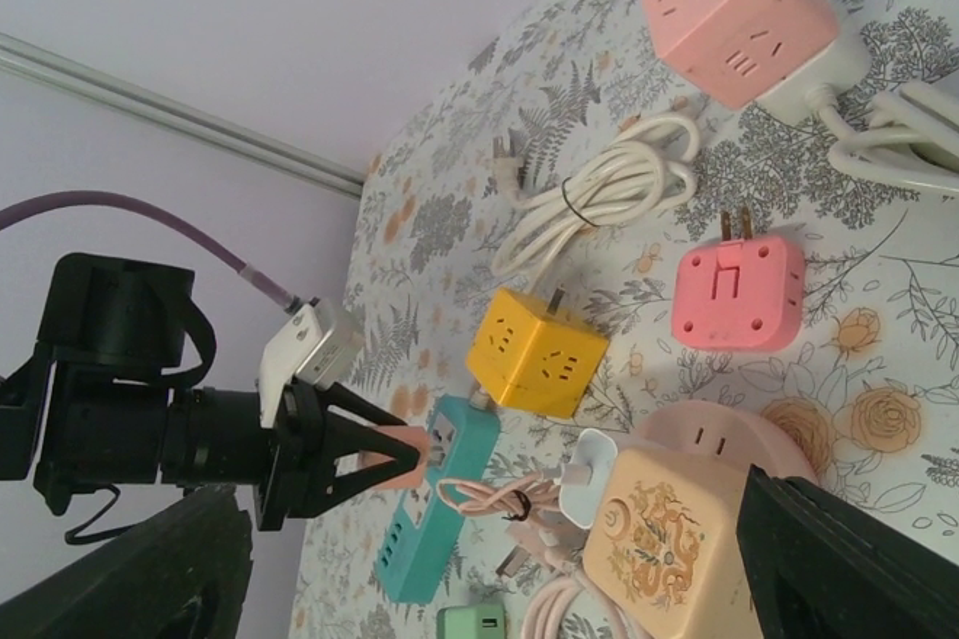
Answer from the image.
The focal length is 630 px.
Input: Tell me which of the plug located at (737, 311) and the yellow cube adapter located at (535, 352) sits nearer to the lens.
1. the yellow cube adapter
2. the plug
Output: 2.
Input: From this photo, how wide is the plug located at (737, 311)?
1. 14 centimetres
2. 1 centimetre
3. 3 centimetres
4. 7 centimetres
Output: 4.
